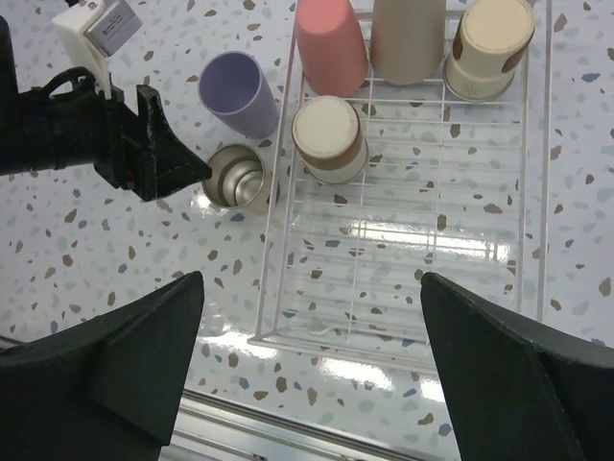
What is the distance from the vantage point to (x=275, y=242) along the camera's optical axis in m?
0.50

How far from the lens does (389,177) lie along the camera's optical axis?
0.48 m

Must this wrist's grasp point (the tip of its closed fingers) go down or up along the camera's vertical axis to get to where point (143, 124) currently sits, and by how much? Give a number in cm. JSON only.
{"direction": "up", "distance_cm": 11.2}

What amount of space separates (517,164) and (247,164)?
0.33 metres

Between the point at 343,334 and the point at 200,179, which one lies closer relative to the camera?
the point at 200,179

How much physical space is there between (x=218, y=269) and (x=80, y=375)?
0.44 metres

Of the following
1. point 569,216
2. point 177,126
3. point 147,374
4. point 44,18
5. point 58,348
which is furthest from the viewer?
point 44,18

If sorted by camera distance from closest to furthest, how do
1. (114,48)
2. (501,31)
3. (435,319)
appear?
(435,319) < (114,48) < (501,31)

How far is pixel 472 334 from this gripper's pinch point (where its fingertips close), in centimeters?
6.6

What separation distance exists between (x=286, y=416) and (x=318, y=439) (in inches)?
1.83

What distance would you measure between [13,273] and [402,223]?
0.58 m

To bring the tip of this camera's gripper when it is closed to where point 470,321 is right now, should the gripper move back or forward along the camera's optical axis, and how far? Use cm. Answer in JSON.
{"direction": "back", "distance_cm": 4.7}

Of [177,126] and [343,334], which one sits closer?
[343,334]

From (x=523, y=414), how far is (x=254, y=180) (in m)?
0.46

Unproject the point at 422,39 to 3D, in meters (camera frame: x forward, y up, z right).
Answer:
(0.374, 0.196, 0.108)

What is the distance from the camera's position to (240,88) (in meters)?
0.47

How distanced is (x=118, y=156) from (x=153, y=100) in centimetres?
6.0

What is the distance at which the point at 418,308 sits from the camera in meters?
0.45

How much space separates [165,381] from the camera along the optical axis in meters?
0.11

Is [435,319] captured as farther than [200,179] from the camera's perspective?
No

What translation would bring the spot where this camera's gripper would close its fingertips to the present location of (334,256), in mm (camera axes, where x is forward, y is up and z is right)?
(330, -8, 26)

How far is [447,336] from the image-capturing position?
119mm

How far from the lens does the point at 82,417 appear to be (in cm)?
7.2

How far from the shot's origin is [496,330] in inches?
3.44

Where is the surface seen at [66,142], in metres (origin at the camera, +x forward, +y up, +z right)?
(0.299, 0.075, -0.199)

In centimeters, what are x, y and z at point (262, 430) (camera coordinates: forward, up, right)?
(46.3, -24.0, -6.5)

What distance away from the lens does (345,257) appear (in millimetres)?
476
